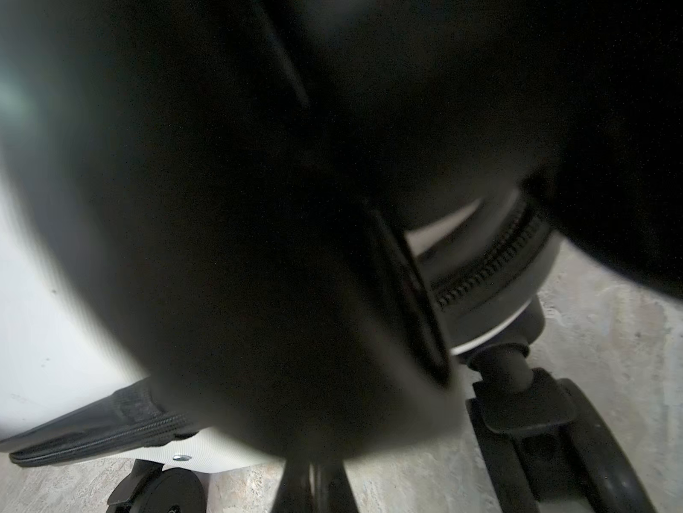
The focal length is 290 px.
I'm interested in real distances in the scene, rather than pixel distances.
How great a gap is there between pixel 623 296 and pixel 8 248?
25.7 cm

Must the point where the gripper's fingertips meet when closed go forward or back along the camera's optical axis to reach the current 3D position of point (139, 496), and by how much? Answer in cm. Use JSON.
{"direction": "forward", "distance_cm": 8.5}

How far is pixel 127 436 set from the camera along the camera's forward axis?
0.353ft

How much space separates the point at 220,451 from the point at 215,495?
95 mm

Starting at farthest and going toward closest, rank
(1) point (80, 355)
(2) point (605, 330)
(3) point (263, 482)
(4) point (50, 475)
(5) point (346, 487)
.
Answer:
(4) point (50, 475) → (3) point (263, 482) → (2) point (605, 330) → (1) point (80, 355) → (5) point (346, 487)

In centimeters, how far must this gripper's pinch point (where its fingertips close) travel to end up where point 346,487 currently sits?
3.2

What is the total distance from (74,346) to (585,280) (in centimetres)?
25.1

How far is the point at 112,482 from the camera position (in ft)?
0.882

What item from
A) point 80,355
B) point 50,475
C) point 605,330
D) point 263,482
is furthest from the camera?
point 50,475

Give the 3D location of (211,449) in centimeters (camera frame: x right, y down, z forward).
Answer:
(-7.5, 10.4, 15.1)

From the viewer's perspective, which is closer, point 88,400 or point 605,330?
point 88,400

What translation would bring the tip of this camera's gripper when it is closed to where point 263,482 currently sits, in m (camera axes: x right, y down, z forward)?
(-0.045, 0.101, 0.108)

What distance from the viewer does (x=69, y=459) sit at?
0.125 metres

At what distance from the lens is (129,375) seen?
9.2 cm

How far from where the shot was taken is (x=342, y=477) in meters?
0.065

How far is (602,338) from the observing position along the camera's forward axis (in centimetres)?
16.7

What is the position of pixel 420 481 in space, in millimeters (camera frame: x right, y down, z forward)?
(44, 119, 161)

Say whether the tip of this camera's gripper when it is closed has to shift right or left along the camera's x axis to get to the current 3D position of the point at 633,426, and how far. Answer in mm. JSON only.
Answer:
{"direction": "right", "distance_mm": 144}

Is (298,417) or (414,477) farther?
(414,477)

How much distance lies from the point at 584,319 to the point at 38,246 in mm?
236

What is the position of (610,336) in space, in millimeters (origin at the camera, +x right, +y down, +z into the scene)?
(139, 40, 166)

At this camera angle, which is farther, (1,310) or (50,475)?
(50,475)

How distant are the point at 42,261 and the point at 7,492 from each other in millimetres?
620

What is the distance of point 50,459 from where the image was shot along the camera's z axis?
12.7cm

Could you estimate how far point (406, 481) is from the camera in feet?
0.537

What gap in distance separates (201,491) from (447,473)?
0.602 feet

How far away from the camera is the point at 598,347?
0.165 m
